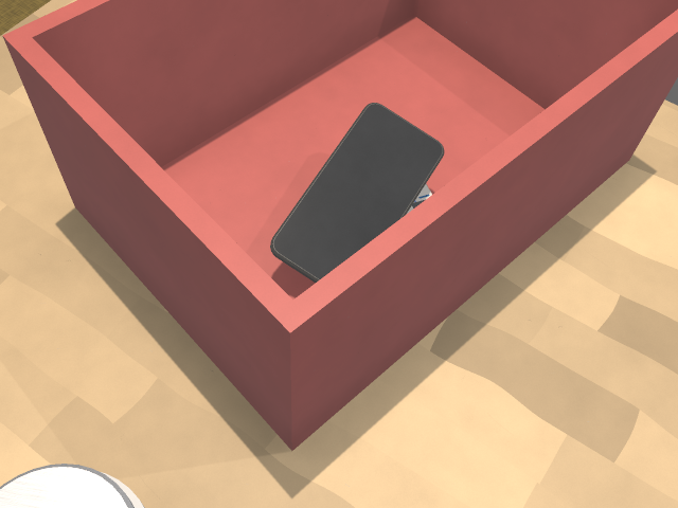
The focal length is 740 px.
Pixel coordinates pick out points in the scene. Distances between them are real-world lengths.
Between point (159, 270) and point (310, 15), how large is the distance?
0.859 feet

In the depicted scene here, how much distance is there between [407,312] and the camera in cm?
45.5

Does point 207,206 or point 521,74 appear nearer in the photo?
point 207,206

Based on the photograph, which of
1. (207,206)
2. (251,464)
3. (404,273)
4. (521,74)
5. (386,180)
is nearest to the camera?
(404,273)

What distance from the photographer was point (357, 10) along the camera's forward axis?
64.7 centimetres

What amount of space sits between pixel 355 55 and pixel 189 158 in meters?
0.189

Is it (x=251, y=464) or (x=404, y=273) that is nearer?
(x=404, y=273)

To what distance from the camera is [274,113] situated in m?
0.637

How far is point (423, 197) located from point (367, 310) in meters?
0.190

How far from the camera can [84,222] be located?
0.570 metres

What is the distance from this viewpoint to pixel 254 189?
1.940 feet

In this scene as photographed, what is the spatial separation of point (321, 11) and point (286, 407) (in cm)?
34.6

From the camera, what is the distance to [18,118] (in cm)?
62.5

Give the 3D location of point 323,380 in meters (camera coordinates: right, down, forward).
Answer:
(-0.009, 0.073, 0.425)

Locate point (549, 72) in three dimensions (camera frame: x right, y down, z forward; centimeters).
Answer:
(17.9, -15.4, 62.7)

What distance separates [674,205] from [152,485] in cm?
45.8

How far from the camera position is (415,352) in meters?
0.523

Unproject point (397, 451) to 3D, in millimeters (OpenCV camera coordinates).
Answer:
(39, 130, 484)

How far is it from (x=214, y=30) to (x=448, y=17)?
0.246 meters

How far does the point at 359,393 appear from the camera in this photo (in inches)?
19.86

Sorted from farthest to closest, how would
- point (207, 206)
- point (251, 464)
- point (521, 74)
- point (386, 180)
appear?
point (521, 74) > point (207, 206) > point (386, 180) > point (251, 464)

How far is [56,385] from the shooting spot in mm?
497
